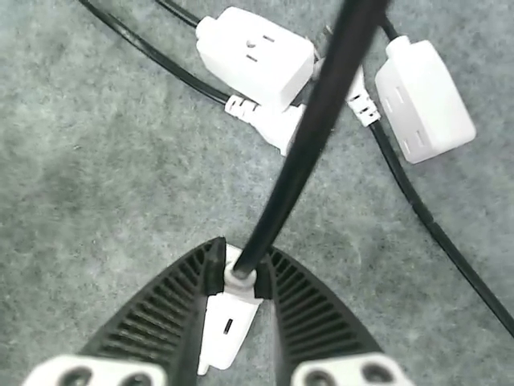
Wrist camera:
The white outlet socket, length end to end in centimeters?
5.9 cm
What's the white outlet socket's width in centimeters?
3.4 cm
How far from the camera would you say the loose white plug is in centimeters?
17.3 cm
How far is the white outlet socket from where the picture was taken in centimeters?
16.2 cm
